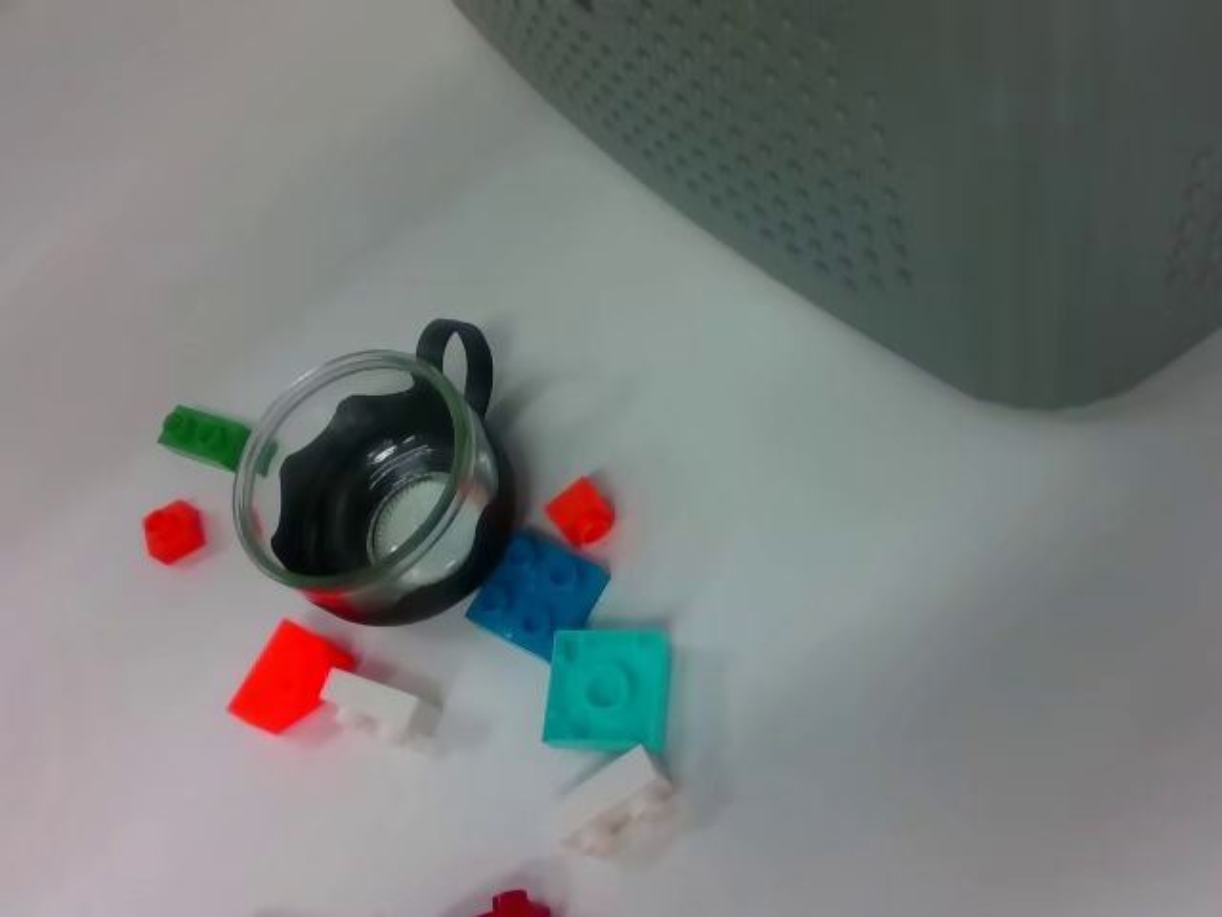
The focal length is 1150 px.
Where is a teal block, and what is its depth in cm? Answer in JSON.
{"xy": [608, 690], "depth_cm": 31.4}
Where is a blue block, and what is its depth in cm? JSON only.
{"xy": [537, 591], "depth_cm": 33.5}
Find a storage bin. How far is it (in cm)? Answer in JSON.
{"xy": [917, 172], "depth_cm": 23.6}
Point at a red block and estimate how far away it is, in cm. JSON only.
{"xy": [289, 673], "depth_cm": 34.6}
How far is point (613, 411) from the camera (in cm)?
36.4
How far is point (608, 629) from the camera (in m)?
0.333
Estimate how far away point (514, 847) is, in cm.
31.5
